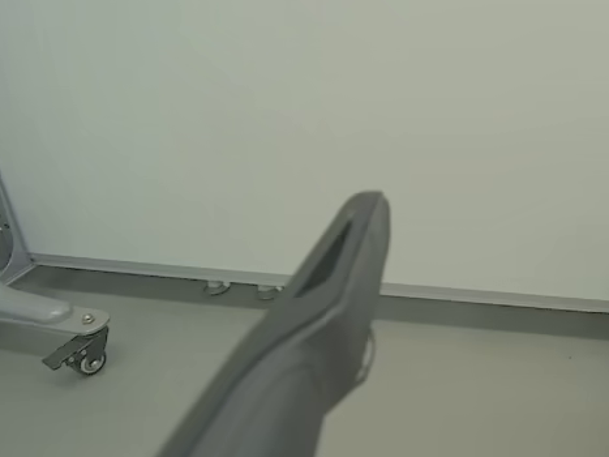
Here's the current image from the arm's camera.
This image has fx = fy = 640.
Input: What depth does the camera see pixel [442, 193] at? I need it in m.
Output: I'd estimate 0.798 m.
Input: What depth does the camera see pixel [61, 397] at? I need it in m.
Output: I'd estimate 0.951 m.
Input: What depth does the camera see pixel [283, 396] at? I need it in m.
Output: I'd estimate 0.080 m.
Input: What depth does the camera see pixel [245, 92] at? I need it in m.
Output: I'd estimate 0.839 m.
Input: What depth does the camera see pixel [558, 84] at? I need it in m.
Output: I'd estimate 0.670 m.
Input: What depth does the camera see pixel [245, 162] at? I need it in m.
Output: I'd estimate 0.892 m.
